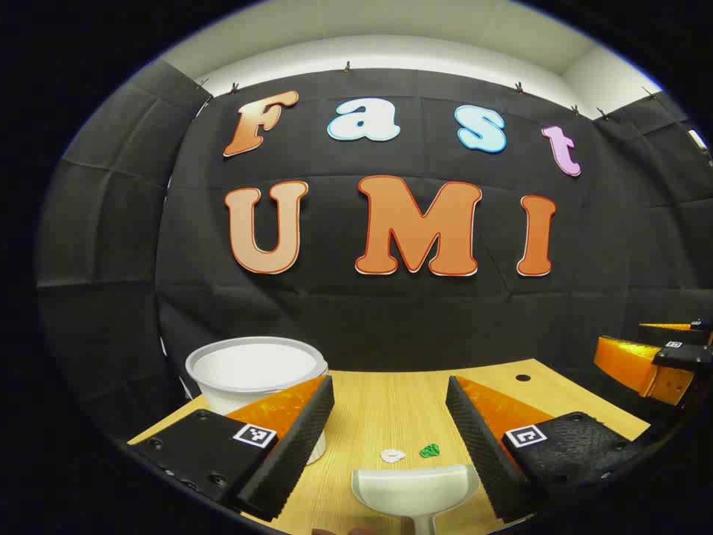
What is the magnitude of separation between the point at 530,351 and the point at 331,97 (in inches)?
53.77

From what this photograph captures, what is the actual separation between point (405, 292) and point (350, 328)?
0.218 meters

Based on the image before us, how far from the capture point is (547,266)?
63.2 centimetres

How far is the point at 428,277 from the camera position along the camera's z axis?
27.12 inches

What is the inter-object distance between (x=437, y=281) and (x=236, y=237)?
0.699 meters

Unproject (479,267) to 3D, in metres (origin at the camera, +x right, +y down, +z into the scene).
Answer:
(0.383, -0.002, 0.664)

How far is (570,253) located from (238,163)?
1341mm

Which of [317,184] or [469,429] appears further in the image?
[317,184]

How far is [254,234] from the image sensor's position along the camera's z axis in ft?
2.433

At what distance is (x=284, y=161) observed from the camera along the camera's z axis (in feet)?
2.374

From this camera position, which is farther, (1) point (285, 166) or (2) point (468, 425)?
(1) point (285, 166)

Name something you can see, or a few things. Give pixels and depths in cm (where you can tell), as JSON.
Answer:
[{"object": "green scrap", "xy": [429, 450]}, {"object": "white garbage bin", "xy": [256, 372]}, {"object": "wooden desktop", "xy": [388, 409], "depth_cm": 50.5}, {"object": "white scrap", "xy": [393, 455]}, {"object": "white dustpan", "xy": [413, 490]}]

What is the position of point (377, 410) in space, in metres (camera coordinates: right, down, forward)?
(0.041, 0.420, 0.503)

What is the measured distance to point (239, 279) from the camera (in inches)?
30.12

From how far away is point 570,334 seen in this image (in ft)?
2.001

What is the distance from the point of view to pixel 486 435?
0.058 meters

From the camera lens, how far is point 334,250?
718 mm
